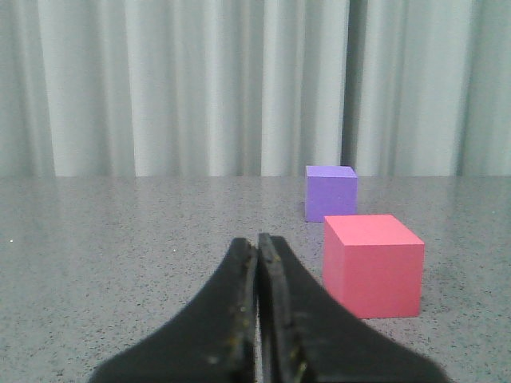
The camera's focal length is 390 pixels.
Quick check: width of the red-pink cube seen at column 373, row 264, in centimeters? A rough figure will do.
approximately 8cm
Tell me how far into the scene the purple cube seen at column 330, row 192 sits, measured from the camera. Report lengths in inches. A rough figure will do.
approximately 19in
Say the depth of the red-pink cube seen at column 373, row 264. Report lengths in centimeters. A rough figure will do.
approximately 29cm
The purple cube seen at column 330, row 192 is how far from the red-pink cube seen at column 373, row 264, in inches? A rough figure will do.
approximately 8in
